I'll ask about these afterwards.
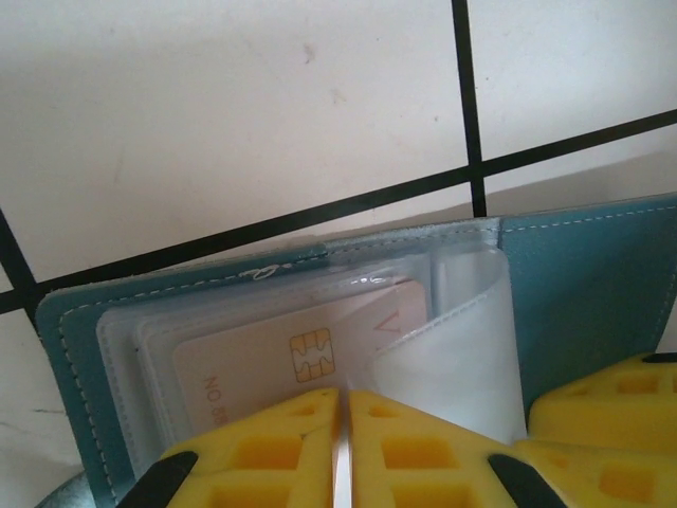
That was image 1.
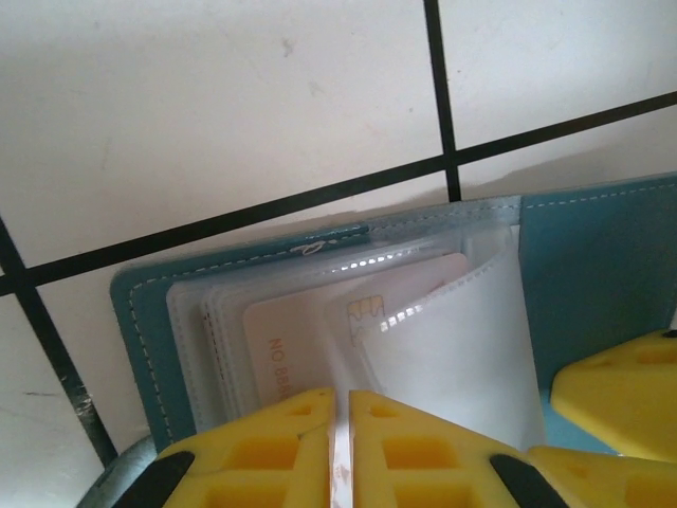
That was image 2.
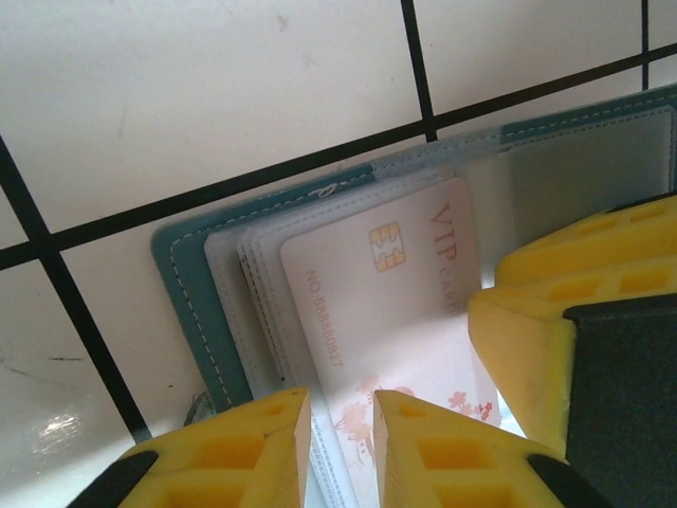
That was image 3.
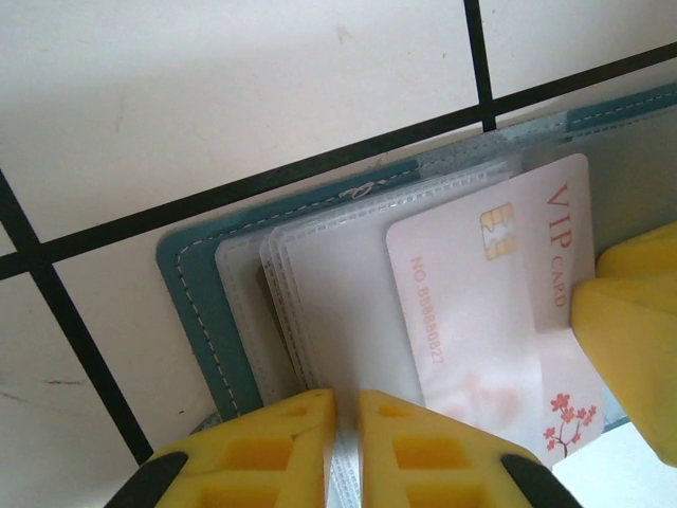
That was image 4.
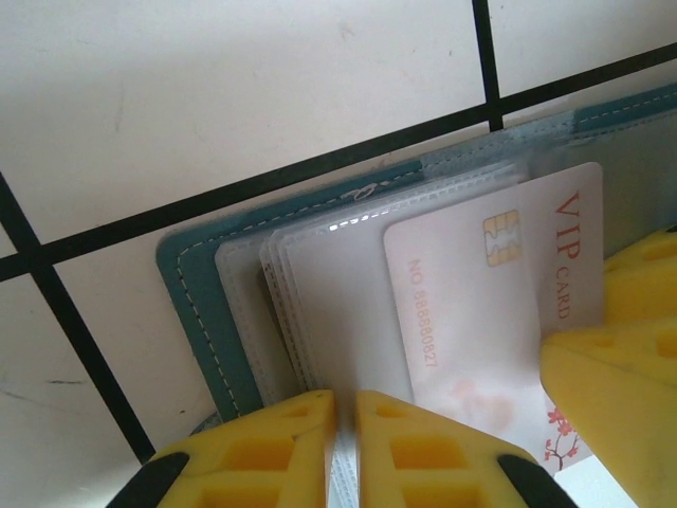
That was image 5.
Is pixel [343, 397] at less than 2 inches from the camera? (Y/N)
N.
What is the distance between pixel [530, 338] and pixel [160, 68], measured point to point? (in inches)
Approximately 3.9 inches.
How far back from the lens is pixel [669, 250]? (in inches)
Approximately 4.2 inches.
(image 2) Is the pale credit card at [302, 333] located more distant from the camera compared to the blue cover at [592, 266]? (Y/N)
N.
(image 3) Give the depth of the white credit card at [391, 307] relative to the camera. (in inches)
Approximately 4.4 inches.
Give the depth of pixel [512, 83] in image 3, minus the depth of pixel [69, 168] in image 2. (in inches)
1.9 inches.
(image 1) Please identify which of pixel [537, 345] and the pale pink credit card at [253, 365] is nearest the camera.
The pale pink credit card at [253, 365].
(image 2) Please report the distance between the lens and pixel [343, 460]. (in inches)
Approximately 4.2 inches.
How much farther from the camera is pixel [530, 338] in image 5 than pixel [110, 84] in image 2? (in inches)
0.9 inches.
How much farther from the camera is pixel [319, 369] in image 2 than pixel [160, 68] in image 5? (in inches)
1.0 inches.
